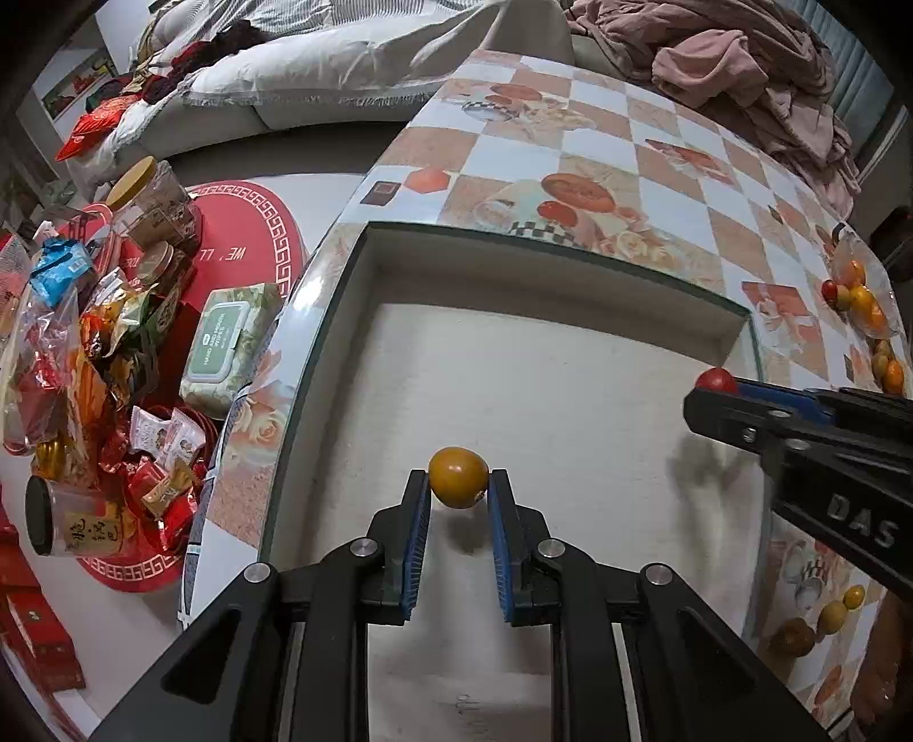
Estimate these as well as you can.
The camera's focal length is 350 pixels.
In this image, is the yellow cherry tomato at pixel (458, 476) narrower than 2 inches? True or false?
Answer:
True
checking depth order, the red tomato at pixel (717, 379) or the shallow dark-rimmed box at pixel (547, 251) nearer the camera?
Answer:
The red tomato
